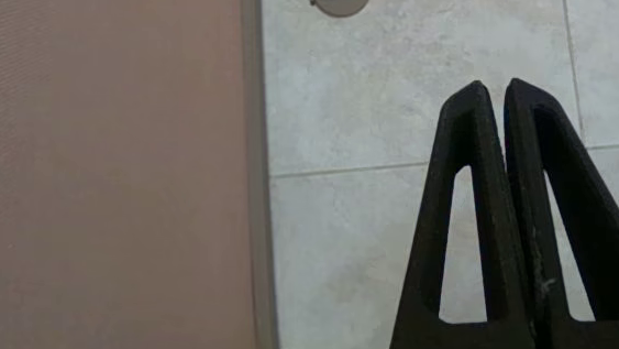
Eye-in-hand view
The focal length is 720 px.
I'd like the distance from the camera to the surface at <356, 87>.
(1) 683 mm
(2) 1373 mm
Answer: (1) 683 mm
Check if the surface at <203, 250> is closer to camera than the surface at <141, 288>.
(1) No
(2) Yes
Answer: (1) No
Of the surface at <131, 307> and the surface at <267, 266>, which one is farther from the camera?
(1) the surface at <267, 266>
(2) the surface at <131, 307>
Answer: (1) the surface at <267, 266>
